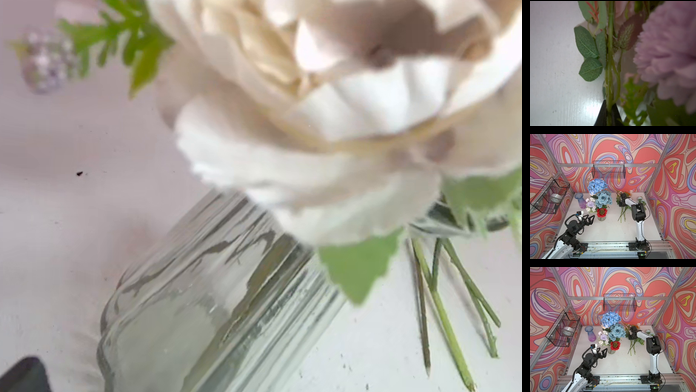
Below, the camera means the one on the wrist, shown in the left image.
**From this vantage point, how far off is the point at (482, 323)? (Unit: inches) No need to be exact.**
Roughly 18 inches.

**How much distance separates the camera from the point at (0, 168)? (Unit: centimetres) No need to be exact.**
Roughly 32 centimetres.

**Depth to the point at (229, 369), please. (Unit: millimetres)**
Roughly 235 millimetres.

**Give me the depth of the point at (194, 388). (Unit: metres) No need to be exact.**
Roughly 0.25 metres.

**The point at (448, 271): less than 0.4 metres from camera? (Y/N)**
N.

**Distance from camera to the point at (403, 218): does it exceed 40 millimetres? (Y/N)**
Y.

